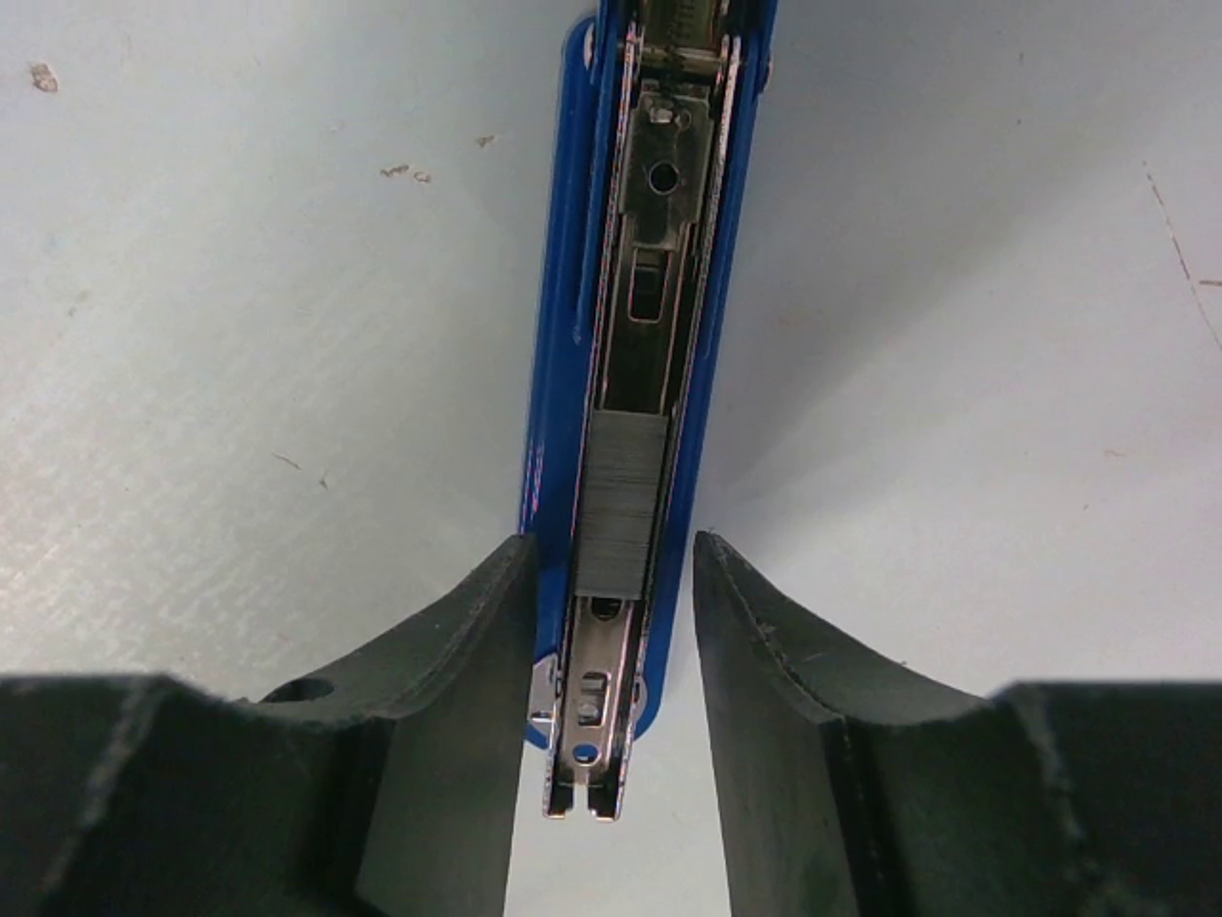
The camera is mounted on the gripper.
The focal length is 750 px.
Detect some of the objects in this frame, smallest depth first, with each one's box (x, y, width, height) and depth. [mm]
- blue stapler: [521, 0, 254, 820]; 110 mm
- silver staple strip: [575, 411, 93, 189]; 129 mm

